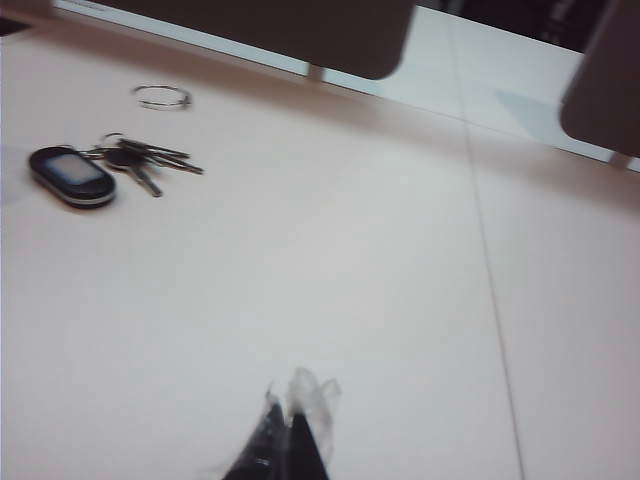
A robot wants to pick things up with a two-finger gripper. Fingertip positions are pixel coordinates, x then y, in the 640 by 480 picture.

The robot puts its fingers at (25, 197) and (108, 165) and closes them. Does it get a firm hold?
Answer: Yes

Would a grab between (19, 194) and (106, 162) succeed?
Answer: Yes

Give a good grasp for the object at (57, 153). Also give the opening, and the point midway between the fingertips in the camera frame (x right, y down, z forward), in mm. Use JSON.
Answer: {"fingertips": [[31, 196], [109, 169]], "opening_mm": 57, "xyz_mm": [-178, -41, 317]}

